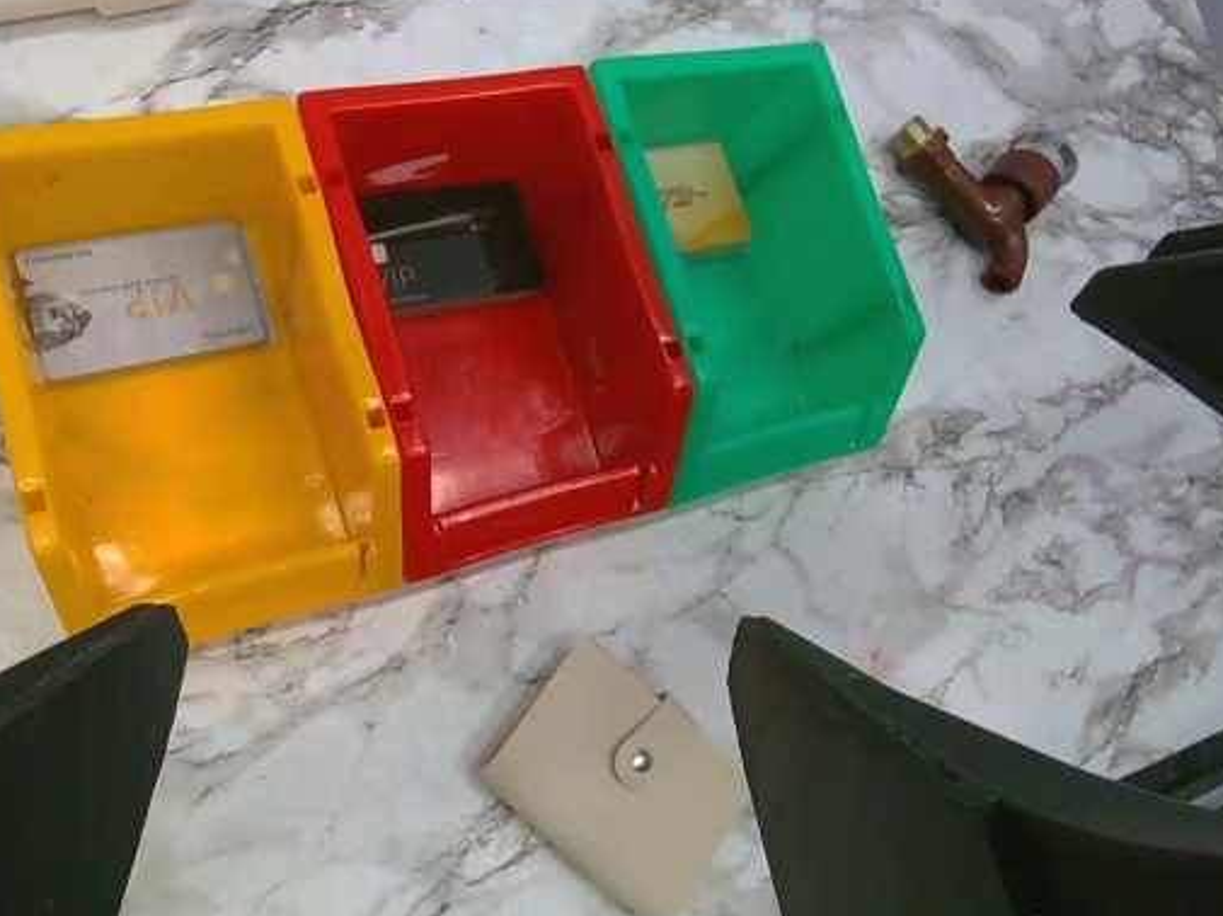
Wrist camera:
One statement says the yellow tray near (165, 536) is right of the image centre; another says it is left. Which should be rejected, the first or the second?
the first
With the camera held level facing north, which way from centre lies the yellow tray near (165, 536), west or east?
west
